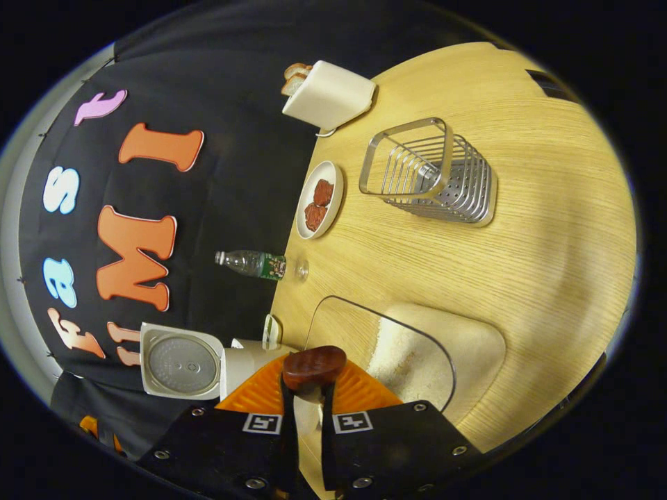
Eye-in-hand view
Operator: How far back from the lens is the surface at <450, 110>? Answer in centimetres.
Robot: 21.0 cm
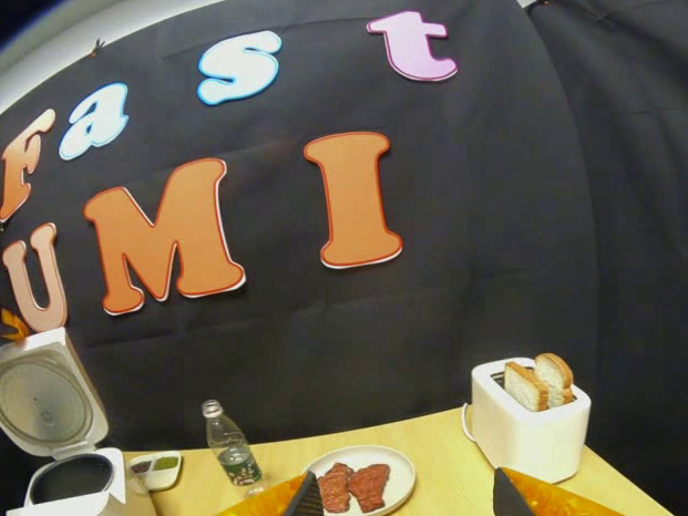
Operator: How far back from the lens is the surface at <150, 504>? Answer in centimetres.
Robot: 39.5 cm
